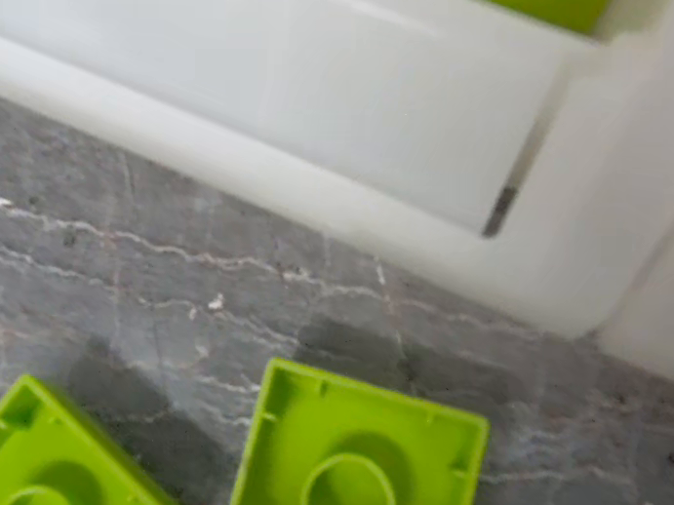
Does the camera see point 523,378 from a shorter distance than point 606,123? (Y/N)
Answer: N
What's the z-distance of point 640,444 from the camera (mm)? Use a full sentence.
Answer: From the viewpoint of this photo, point 640,444 is 102 millimeters away.
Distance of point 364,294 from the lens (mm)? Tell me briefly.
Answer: The distance between the lens and point 364,294 is 109 millimeters.
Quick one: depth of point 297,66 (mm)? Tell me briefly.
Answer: The z-distance from the camera to point 297,66 is 76 millimeters.
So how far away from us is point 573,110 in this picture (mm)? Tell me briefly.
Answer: The scene depth at point 573,110 is 67 millimeters.
